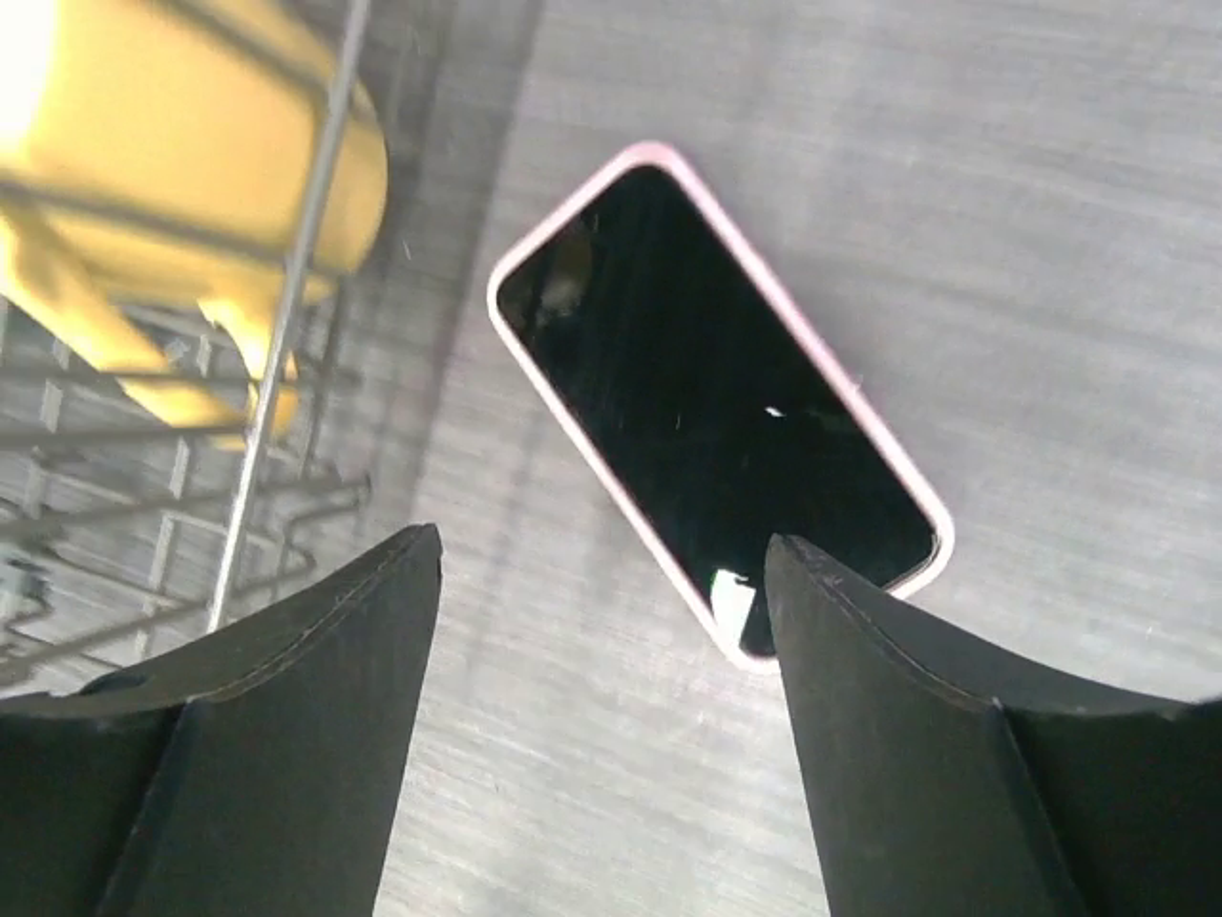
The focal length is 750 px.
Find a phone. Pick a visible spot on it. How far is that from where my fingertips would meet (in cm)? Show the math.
Where the fingertips would meet: pixel (599, 548), depth ~ 14.9 cm
Phone: pixel (715, 415), depth ~ 22.2 cm
Forward = object depth - fingertip depth = 22.2 - 14.9 = 7.3 cm
Right of the fingertips ~ 3.3 cm
Down from the fingertips ~ -3.0 cm
Distance = sqrt(forward**2 + right**2 + down**2) = sqrt(7.3**2 + 3.3**2 + (-3.0)**2) = 8.6 cm
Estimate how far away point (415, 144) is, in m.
0.250
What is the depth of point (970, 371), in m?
0.211
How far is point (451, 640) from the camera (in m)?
0.264
